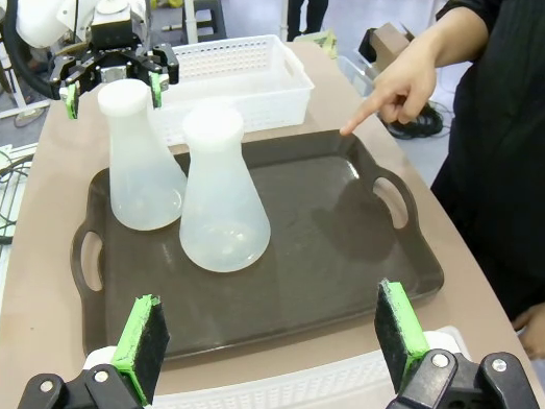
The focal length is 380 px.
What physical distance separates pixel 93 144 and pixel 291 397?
49.2 centimetres

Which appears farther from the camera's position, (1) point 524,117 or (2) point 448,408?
(1) point 524,117

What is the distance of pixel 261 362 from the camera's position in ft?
1.15

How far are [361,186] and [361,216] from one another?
5.6 cm

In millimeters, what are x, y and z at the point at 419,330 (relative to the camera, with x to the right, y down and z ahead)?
(46, 39, 108)

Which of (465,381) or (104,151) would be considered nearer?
(465,381)

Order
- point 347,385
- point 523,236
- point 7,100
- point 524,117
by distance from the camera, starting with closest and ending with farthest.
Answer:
point 347,385, point 524,117, point 523,236, point 7,100

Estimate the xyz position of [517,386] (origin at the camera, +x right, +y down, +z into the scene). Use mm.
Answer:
(65, 47, 76)

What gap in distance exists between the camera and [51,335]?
0.35 m

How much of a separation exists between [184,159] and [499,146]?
1.392 ft

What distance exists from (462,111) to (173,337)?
1.595 ft

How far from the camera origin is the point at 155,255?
428mm

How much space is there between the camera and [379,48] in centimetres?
206.9

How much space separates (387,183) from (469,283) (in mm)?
181

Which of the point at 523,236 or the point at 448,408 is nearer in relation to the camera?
the point at 448,408

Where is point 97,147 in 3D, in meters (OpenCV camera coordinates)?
(-0.284, -0.093, 0.564)

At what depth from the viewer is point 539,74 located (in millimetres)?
340

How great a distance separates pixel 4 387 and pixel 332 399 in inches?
13.98

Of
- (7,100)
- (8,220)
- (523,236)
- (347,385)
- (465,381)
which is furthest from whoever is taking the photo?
(7,100)

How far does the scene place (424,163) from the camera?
1.92 metres

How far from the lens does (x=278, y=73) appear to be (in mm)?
702

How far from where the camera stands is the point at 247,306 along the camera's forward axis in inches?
15.24

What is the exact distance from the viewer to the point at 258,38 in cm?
66.3
